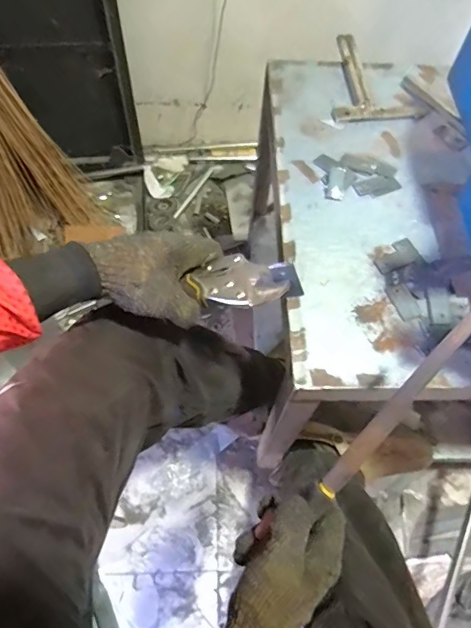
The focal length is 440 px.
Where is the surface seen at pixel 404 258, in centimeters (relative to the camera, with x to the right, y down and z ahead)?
(21.9, -7.2, 57.5)

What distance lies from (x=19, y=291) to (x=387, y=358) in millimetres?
384

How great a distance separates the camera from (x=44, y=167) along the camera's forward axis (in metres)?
1.08

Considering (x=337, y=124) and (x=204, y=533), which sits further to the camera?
(x=204, y=533)

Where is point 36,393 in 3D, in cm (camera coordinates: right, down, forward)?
(-18.0, 7.2, 40.2)

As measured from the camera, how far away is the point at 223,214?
124.5 cm

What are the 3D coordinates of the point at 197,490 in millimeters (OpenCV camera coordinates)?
(-78, 365, 914)

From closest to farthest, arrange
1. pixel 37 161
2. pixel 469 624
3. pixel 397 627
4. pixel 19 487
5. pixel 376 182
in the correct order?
pixel 19 487 < pixel 397 627 < pixel 376 182 < pixel 469 624 < pixel 37 161

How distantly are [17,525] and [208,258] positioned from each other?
29.6 centimetres

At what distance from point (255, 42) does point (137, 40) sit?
0.30m

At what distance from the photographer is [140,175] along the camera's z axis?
1.27 metres

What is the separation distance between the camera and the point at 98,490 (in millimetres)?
417

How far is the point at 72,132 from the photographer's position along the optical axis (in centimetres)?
122.1

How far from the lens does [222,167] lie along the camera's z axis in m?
1.30

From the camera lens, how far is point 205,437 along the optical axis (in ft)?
3.14

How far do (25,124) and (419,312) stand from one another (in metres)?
0.94

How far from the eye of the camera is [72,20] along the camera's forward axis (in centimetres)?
95.5

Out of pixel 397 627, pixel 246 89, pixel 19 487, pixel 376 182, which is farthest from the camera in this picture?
pixel 246 89

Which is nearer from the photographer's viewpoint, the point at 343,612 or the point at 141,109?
the point at 343,612

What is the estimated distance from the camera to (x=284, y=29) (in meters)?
1.09

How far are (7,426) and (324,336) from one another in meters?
0.34

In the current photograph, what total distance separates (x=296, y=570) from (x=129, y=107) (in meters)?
1.12
